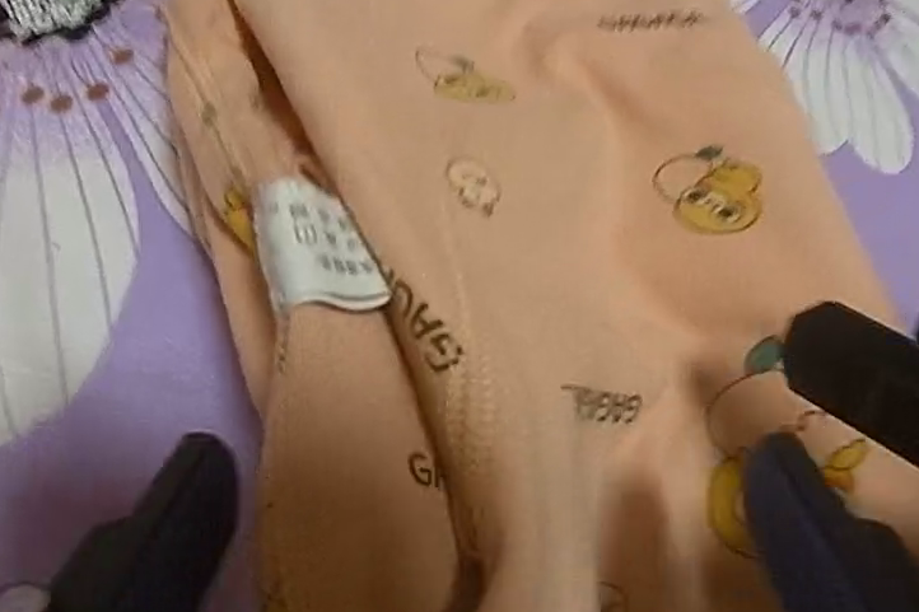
How far away from the viewer does the white label sit?
13.7 centimetres
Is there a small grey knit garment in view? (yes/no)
No
Can the camera see the small peach garment right now? (yes/no)
Yes
